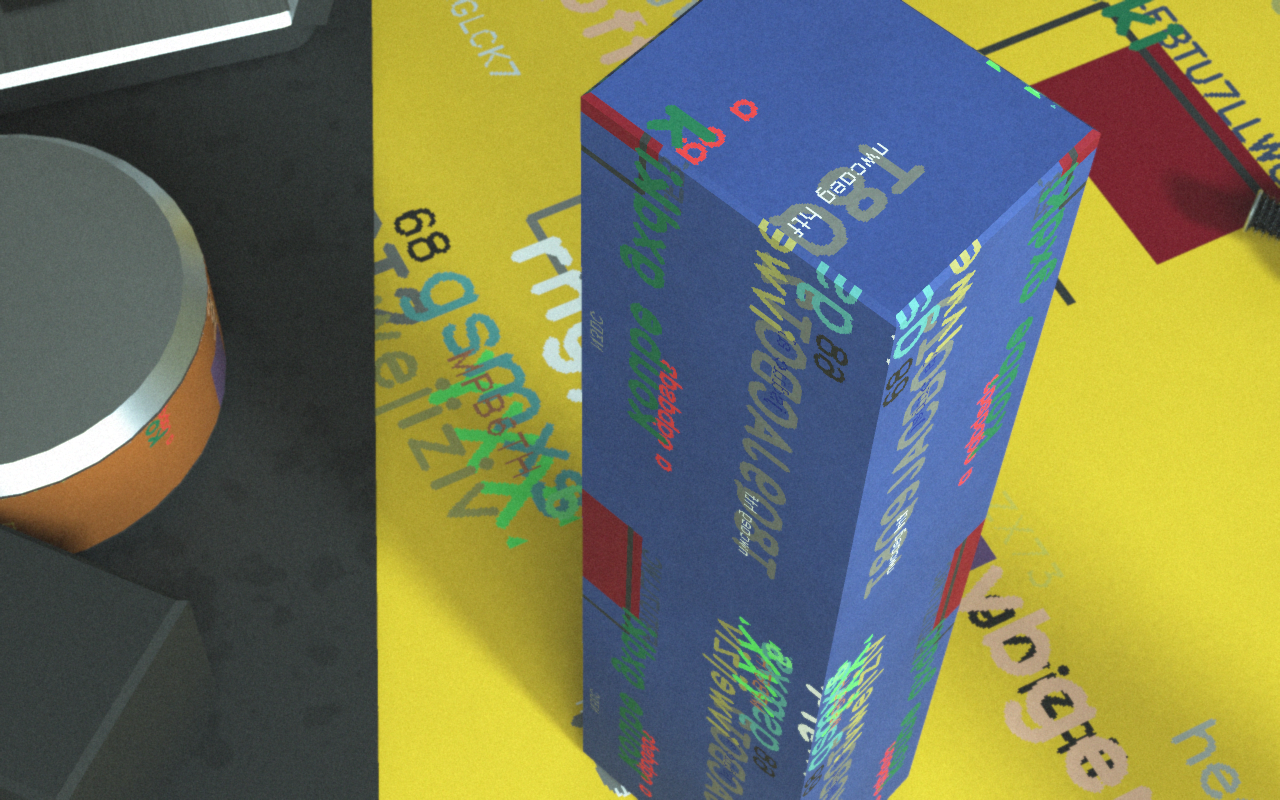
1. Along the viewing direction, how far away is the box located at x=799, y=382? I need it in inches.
10.6 inches
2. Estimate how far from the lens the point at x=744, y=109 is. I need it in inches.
10.3 inches
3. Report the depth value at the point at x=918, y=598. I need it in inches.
13.2 inches
